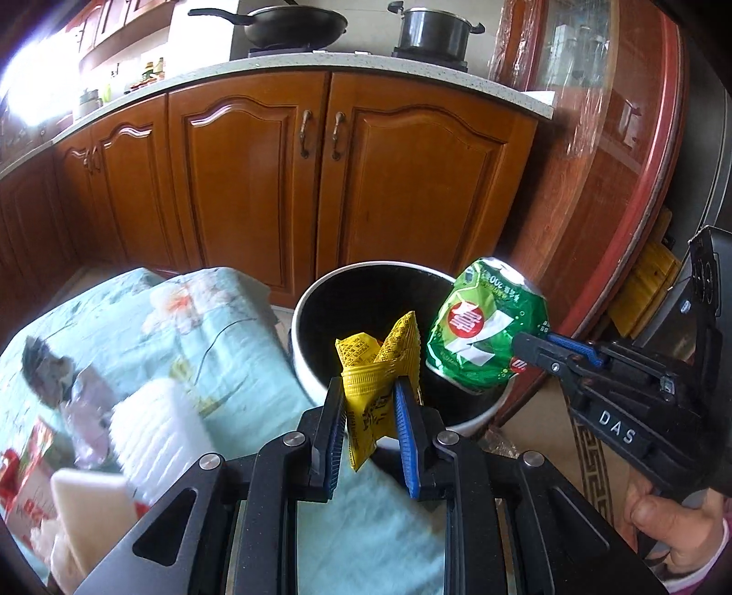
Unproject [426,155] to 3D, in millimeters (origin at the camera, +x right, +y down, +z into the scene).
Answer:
(116, -296, 523)

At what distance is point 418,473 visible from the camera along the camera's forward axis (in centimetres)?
6.4

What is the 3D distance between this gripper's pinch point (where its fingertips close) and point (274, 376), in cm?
11.8

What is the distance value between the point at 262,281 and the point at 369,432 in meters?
0.744

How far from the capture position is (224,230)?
68.6 cm

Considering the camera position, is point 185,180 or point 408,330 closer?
point 408,330

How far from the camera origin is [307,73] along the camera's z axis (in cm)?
42.5

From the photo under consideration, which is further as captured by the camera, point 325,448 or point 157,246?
point 157,246

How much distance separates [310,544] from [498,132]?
66.5 centimetres

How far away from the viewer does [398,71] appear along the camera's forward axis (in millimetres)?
402

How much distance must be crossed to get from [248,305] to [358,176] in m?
0.404

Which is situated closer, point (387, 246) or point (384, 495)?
point (384, 495)

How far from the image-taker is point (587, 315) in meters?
0.518

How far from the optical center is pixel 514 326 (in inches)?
7.14

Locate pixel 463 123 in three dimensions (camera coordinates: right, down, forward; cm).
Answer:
(18.6, -35.0, 46.7)

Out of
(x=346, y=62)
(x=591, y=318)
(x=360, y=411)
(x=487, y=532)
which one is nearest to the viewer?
(x=487, y=532)

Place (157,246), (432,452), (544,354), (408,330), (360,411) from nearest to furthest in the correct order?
(432,452)
(360,411)
(408,330)
(544,354)
(157,246)

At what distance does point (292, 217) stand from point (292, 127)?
0.714ft

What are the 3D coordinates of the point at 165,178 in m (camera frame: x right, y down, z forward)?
(-0.553, -0.334, 0.585)

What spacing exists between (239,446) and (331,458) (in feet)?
0.456

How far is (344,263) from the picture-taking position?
71.6 centimetres

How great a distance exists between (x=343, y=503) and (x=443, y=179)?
0.582 m

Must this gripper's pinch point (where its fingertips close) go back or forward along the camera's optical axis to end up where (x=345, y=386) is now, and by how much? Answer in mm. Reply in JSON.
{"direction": "back", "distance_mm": 25}

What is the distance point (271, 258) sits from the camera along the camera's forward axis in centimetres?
73.1

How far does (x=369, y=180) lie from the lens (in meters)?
0.573

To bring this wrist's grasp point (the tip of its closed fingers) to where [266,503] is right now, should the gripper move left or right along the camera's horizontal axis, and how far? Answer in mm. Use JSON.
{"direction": "left", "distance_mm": 22}

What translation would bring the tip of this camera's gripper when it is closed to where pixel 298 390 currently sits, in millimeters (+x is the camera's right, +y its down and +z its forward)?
(-54, 33, 79)
